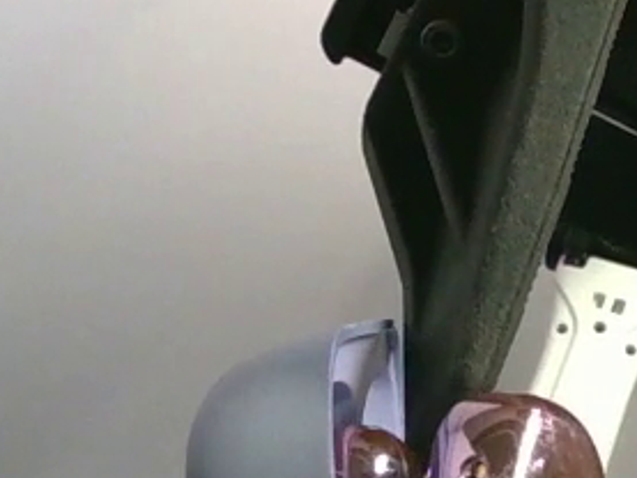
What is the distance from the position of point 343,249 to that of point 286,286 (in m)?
0.046

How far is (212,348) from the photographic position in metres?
0.715

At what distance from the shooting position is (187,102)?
68.3cm

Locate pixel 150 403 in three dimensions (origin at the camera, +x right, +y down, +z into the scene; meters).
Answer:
(-0.107, 0.108, 0.723)

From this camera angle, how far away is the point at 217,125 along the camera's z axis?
26.99 inches

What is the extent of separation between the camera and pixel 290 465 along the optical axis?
0.275 feet

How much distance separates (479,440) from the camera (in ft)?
0.274

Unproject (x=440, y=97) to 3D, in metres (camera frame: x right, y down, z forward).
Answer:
(0.017, -0.020, 0.142)

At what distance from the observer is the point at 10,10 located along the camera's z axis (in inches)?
26.46

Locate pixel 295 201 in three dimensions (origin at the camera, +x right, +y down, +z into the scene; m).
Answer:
(-0.013, -0.026, 0.695)

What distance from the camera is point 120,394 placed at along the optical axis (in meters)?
0.722

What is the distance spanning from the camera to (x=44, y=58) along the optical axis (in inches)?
26.70

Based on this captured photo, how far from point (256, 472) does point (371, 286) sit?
2.042 feet

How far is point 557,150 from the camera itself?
111 millimetres
